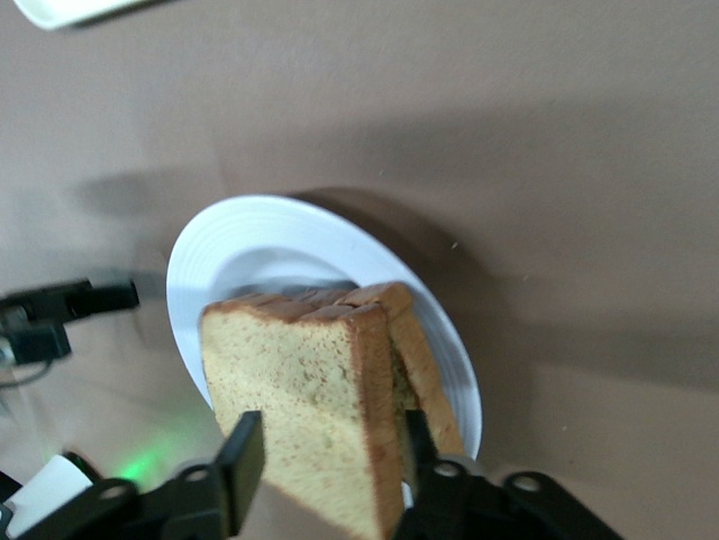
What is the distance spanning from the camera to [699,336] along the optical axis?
6.85 inches

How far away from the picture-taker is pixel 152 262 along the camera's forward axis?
0.33 meters

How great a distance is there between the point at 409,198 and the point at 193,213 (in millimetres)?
155

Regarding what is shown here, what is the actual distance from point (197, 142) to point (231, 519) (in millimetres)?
213

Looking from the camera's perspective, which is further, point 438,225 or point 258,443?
point 438,225

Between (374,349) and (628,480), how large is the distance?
0.16m

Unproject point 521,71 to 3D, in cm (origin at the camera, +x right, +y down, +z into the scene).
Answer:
(6.2, -7.7, 16.6)

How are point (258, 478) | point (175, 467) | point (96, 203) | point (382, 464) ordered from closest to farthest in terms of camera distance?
point (258, 478)
point (382, 464)
point (96, 203)
point (175, 467)

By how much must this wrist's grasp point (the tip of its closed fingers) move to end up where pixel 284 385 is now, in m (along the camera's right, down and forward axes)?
(-0.024, -0.008, 0.033)

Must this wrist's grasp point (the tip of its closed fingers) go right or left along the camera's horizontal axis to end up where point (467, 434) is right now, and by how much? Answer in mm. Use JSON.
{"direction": "right", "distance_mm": 61}

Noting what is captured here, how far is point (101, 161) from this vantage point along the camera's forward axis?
31.3cm

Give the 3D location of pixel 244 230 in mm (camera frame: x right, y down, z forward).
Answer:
(-61, -22, 226)

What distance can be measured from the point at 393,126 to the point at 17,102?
31.8 centimetres

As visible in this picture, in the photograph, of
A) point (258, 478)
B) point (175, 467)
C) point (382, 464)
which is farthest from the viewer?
point (175, 467)

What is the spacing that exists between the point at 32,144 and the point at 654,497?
482 millimetres

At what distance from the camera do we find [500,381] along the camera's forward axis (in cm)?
22.6

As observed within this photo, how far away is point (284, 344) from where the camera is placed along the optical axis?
0.19 metres

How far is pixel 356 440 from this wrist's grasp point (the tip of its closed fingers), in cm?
1.8

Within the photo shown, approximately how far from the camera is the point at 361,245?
0.640ft

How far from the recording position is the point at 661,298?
0.574 ft

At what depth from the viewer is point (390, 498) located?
185 mm

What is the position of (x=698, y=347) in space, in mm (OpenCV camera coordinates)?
(137, 31, 176)

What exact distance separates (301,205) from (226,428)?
138mm

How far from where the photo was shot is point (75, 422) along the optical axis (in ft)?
1.82

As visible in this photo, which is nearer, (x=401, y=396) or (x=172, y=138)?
(x=401, y=396)

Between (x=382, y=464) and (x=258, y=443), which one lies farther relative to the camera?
(x=382, y=464)

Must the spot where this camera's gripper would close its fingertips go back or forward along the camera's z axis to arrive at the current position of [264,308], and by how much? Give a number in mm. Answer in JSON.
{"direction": "forward", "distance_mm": 39}
